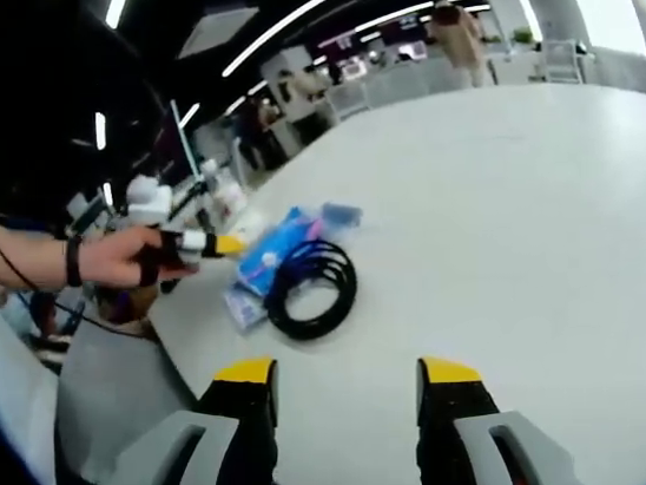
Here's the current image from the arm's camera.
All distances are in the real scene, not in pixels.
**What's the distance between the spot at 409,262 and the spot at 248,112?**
459 centimeters

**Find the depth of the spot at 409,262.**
24 centimeters

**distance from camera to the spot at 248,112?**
391 centimeters

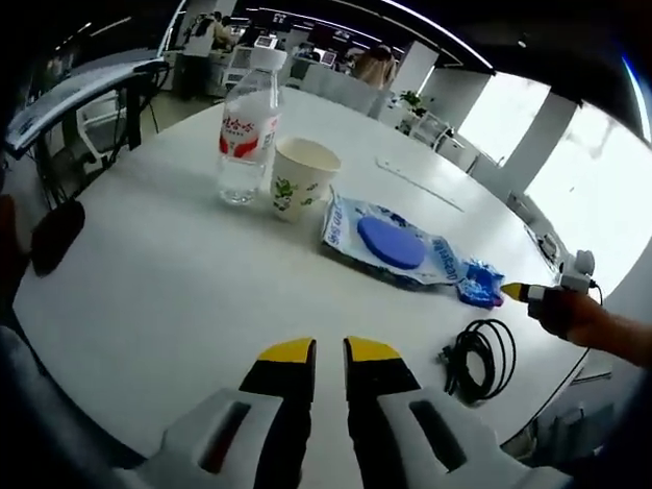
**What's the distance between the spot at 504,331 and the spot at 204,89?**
377 centimeters

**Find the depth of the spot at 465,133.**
327 centimeters

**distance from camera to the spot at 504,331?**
27 centimeters

